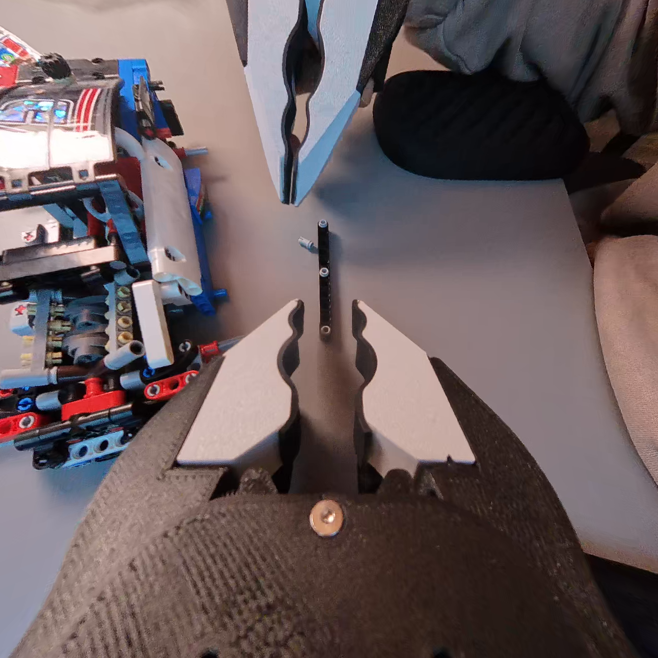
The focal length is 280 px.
> Which is the more distant of the half-built lego car seen at (89, 250) and point (454, 378)? Answer in JSON.
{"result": "half-built lego car seen at (89, 250)"}
> In the actual world, the grey table seen at (445, 250) is how far from point (454, 378), in cm? Answer in JSON.
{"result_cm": 14}
> How far is the long black beam seen at (324, 281) from where the picture was taken, in cm? Answer in JSON.
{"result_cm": 18}
> The small grey pin seen at (306, 243): less than 9 centimetres from camera? Answer in JSON.
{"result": false}
> Which is closer: the grey table seen at (445, 250), point (606, 554)? Answer in JSON.
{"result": "point (606, 554)"}
